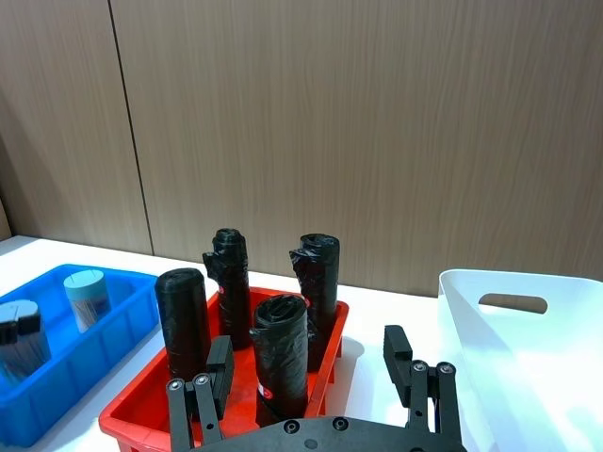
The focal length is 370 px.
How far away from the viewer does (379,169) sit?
0.564m

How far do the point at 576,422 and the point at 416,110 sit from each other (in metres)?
0.410

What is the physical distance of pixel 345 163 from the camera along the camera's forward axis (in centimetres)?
57.7

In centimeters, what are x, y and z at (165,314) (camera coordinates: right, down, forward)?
(-12.4, 8.1, 34.1)

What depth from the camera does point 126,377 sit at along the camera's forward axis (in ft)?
1.486

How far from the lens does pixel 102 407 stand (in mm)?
410

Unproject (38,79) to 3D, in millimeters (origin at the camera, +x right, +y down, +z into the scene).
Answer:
(-498, -280, 699)

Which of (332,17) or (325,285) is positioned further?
(332,17)

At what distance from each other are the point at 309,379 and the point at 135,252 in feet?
1.692

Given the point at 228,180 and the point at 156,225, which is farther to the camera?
the point at 156,225

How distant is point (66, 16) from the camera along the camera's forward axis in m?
0.633

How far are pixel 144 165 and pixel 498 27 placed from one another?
0.604 m

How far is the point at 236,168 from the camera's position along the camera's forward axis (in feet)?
2.093

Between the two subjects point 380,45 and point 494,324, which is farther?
point 380,45

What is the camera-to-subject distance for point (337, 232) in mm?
624

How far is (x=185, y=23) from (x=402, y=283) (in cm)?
54.7

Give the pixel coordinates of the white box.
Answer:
[565, 378]

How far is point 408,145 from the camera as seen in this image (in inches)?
21.20
